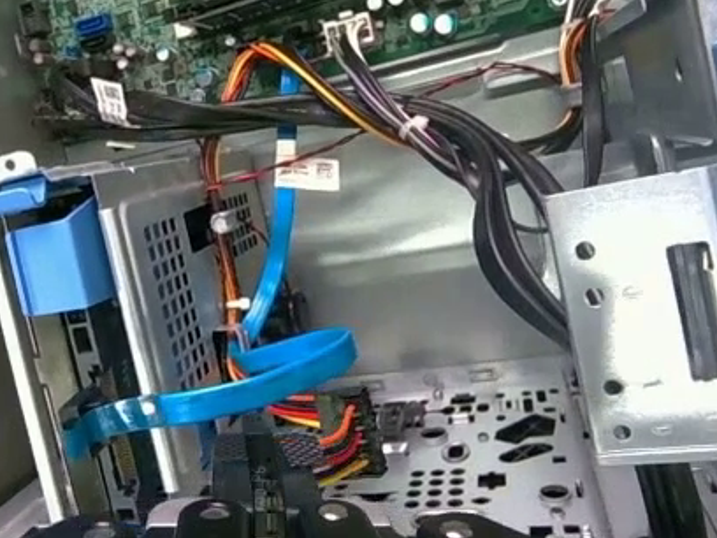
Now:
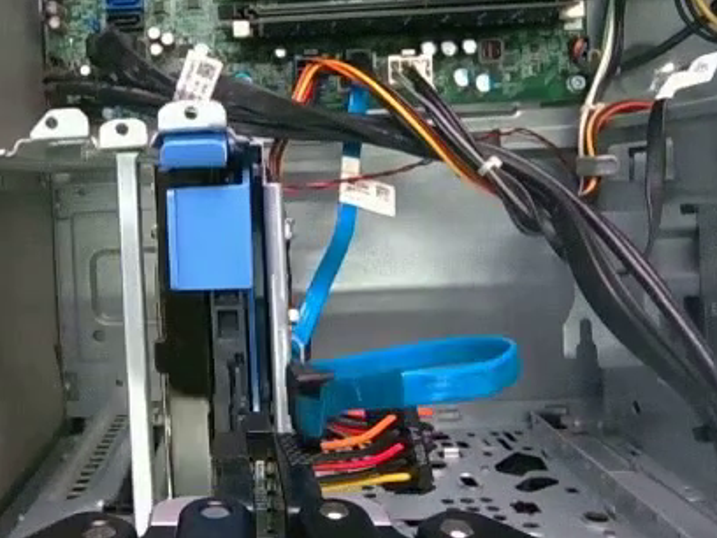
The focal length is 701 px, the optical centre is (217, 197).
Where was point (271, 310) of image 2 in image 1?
[125, 322]
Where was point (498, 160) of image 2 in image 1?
[422, 119]
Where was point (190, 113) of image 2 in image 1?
[10, 164]
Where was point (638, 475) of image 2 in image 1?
hidden
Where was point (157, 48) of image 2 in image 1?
[123, 62]
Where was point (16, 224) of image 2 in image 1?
hidden
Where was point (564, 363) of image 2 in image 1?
hidden
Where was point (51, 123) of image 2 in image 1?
out of view
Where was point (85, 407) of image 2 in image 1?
hidden
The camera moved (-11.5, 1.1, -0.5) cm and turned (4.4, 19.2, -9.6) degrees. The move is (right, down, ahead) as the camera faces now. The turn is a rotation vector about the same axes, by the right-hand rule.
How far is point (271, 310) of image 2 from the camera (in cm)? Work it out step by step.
Same point in image 1: (125, 322)
Lens distortion: small
Corrected for the turn = (125, 322) rotated by (-4.4, -19.2, 9.6) degrees = (-167, 356)
Parallax in x = -167 − 271 = -438 px
Pixels from centre = -167 − 217 = -384 px
Depth = (focal length × move right − pixels from centre × move ahead) / parallax = (701 × (-11.5) − (-384) × (-0.5)) / (-438) = (-8061.5 − 192) / (-438) = -8253.5 / (-438) = 18.8 cm
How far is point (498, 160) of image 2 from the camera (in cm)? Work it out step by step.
Same point in image 1: (422, 119)
Lens distortion: small
Corrected for the turn = (422, 119) rotated by (-4.4, -19.2, 9.6) degrees = (187, 190)
Parallax in x = 187 − 498 = -311 px
Pixels from centre = 187 − 217 = -30 px
Depth = (focal length × move right − pixels from centre × move ahead) / parallax = (701 × (-11.5) − (-30) × (-0.5)) / (-311) = (-8061.5 − 15) / (-311) = -8076.5 / (-311) = 26.0 cm
